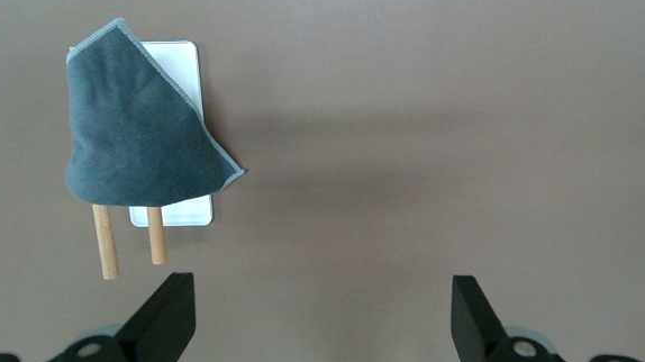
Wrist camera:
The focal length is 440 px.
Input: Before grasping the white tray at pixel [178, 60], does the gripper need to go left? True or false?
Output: True
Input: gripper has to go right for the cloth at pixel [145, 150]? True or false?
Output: False
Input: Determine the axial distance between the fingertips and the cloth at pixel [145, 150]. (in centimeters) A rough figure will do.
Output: 28 centimeters
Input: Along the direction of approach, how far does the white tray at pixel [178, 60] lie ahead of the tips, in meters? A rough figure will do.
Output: 0.39 meters
